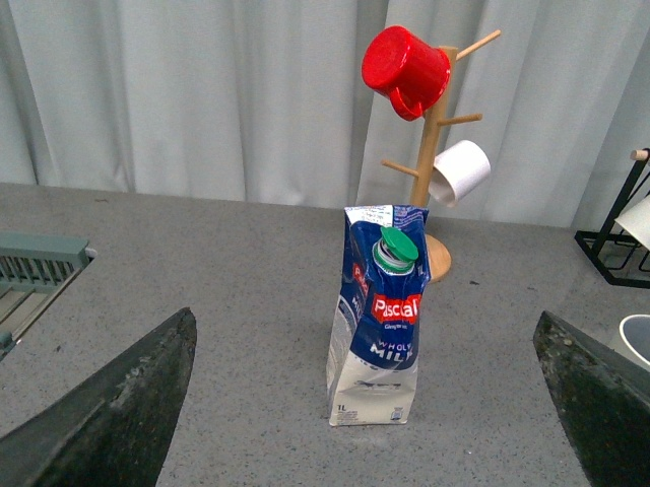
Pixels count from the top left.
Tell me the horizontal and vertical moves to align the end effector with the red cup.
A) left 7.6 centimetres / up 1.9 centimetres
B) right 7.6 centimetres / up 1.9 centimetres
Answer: B) right 7.6 centimetres / up 1.9 centimetres
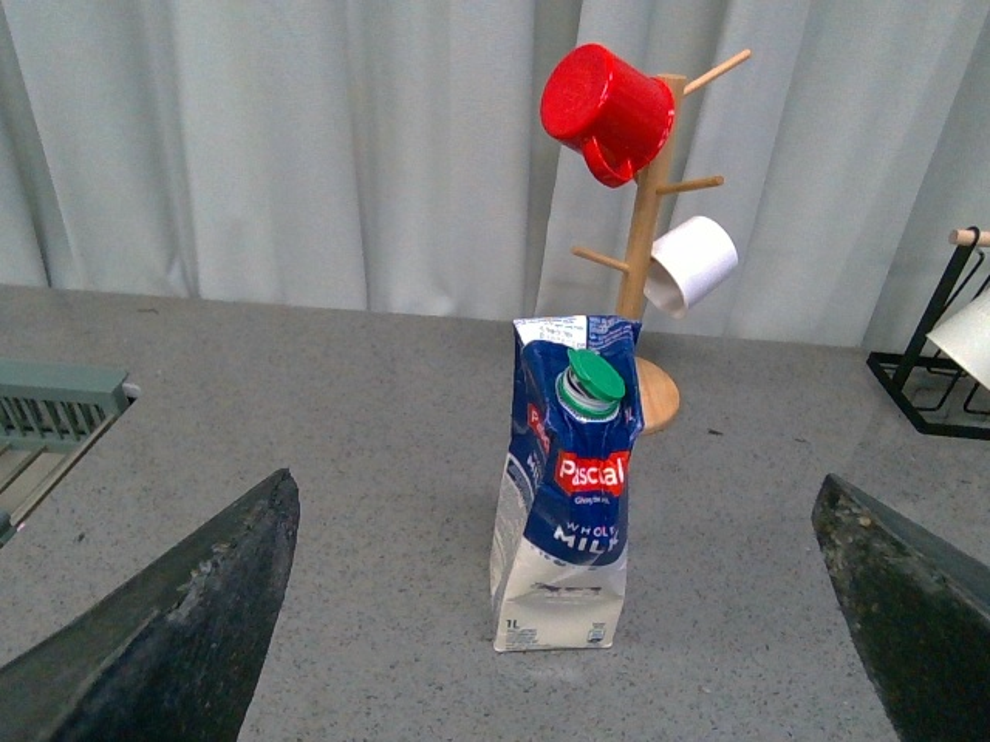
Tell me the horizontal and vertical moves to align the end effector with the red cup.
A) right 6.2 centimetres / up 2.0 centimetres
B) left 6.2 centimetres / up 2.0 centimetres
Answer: A) right 6.2 centimetres / up 2.0 centimetres
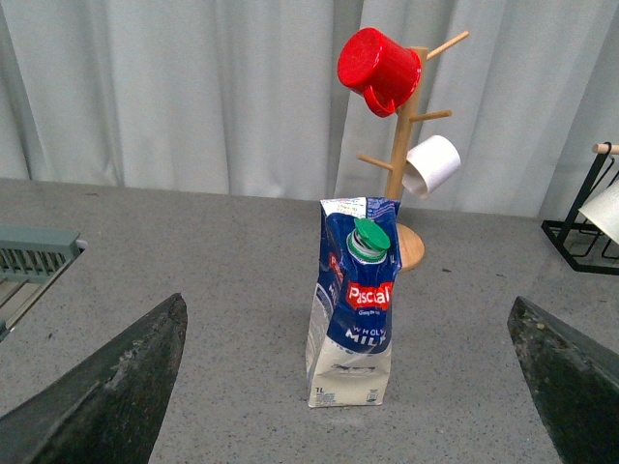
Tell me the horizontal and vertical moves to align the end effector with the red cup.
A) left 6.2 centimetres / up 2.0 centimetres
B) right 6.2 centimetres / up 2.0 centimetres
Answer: B) right 6.2 centimetres / up 2.0 centimetres
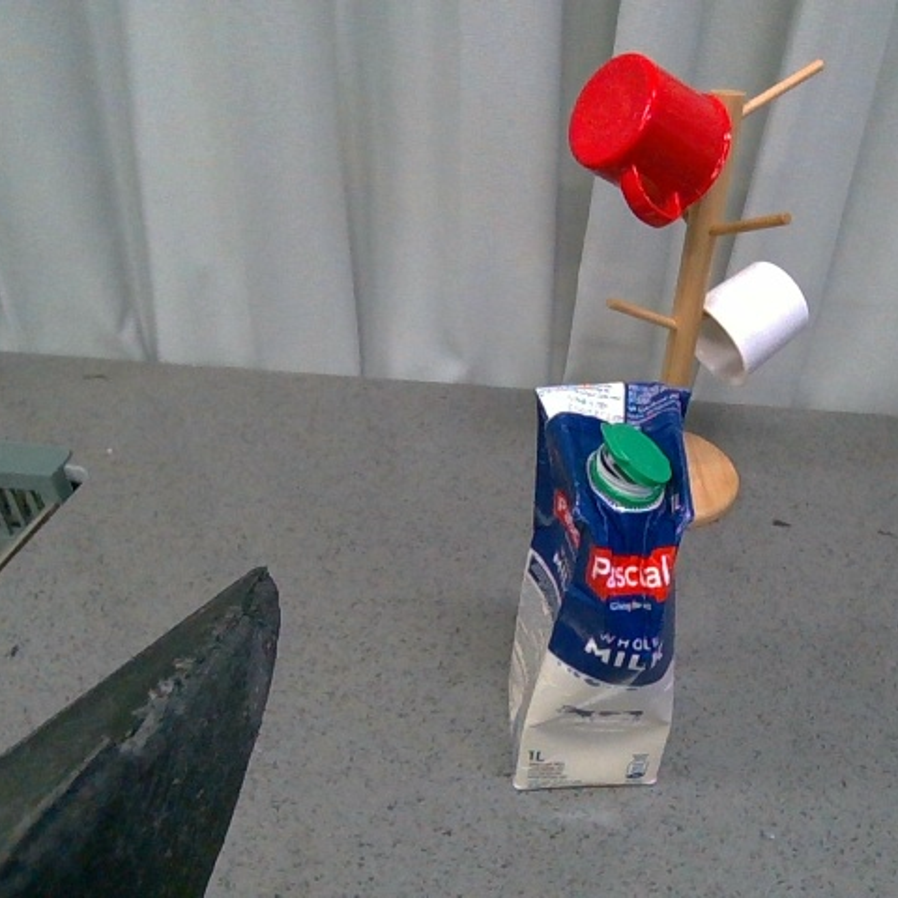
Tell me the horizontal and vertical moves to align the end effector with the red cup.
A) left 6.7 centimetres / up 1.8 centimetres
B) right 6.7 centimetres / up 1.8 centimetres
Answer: B) right 6.7 centimetres / up 1.8 centimetres
